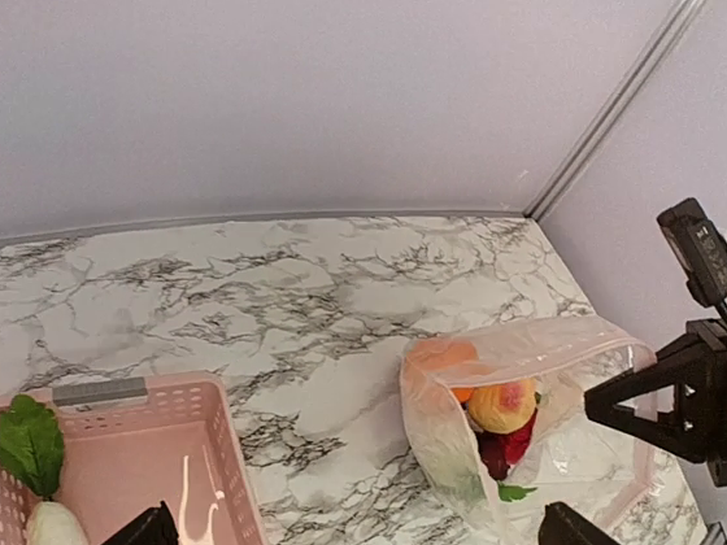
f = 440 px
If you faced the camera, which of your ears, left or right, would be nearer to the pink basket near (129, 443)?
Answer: right
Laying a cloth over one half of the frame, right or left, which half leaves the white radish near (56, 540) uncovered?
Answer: right
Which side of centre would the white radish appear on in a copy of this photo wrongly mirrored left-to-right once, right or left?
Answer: right
